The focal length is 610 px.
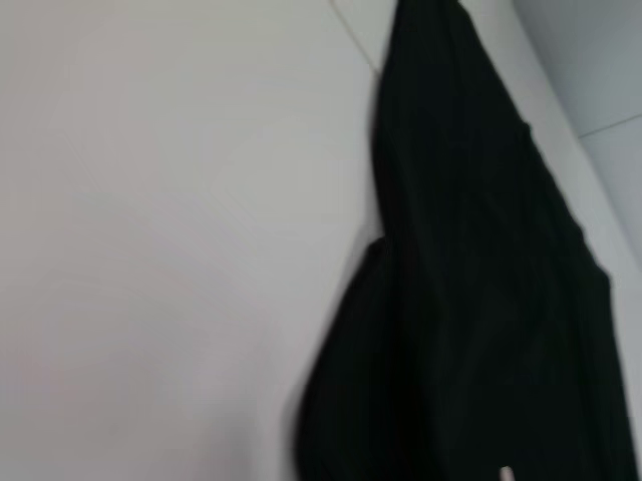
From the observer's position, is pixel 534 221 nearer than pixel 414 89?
No

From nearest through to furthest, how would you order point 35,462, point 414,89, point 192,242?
point 35,462 → point 192,242 → point 414,89

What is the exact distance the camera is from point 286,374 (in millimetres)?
222

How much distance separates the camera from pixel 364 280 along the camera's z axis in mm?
283

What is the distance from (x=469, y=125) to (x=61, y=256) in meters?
0.41

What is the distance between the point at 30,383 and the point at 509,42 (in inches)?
29.88

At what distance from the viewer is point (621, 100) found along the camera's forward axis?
3.171 ft

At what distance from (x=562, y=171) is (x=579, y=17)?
10.42 inches

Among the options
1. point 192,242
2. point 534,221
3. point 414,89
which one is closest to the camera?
point 192,242

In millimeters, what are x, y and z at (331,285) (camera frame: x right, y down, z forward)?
(8, 18, 266)

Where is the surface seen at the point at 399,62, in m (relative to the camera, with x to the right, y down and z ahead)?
(0.058, -0.124, 0.417)

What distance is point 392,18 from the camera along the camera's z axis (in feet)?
1.45

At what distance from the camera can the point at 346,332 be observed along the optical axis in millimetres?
257

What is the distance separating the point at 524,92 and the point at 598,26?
9.88 inches

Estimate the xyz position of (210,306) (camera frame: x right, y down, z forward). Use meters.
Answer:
(-0.034, 0.020, 0.200)

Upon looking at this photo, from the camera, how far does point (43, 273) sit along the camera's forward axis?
155 millimetres

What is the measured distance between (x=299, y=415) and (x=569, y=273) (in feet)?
1.63

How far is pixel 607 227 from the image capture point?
982 mm

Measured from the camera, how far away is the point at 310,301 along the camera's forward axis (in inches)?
9.82

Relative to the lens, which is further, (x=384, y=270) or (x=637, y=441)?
(x=637, y=441)

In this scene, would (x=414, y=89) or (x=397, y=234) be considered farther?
(x=414, y=89)

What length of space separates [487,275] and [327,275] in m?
0.20

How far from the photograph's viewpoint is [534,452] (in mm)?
404
